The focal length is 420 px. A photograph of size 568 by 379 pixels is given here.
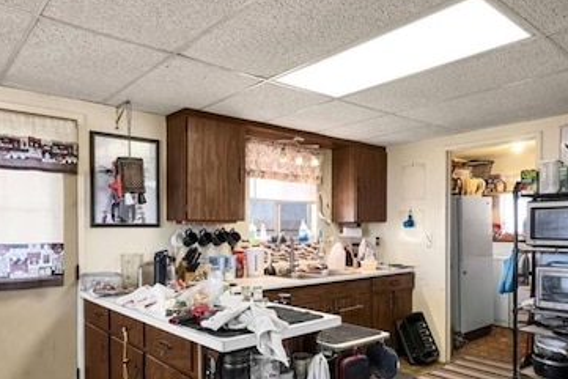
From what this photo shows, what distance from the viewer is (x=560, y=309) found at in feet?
10.0

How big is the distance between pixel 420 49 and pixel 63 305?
273cm

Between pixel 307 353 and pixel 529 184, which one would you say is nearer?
pixel 307 353

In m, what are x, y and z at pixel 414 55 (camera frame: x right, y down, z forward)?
(0.69, -0.69, 2.36)

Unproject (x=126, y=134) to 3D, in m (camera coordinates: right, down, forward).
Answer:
(-1.18, -0.39, 3.17)

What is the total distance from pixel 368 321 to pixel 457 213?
1702 mm

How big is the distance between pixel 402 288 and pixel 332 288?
1054 mm

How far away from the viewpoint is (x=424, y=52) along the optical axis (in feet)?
7.64

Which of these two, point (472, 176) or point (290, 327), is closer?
point (290, 327)

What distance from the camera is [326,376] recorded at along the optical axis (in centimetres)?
183

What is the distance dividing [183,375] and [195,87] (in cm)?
175

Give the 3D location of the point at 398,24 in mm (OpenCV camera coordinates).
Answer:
(499, -710, 1971)

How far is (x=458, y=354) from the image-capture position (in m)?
4.34

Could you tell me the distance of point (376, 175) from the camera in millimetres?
4651

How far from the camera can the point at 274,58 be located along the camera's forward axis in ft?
7.59

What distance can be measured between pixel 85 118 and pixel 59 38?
3.37ft

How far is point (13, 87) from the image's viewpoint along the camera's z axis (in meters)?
2.69

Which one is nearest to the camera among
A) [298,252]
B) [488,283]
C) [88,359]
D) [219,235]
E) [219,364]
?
[219,364]

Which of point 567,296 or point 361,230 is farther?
point 361,230

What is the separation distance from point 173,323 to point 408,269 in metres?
3.07

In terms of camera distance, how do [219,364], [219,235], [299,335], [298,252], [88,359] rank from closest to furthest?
[219,364] → [299,335] → [88,359] → [219,235] → [298,252]

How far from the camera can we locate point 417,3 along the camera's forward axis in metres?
1.81

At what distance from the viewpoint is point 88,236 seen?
2.92 m
